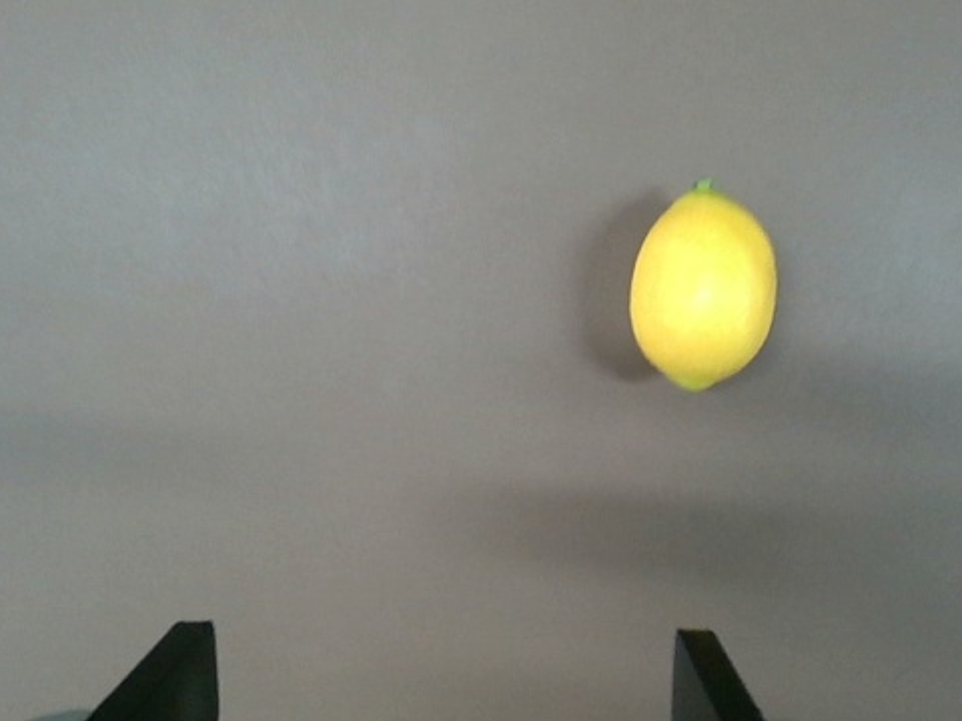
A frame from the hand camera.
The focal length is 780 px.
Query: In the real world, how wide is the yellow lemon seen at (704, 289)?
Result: about 7 cm
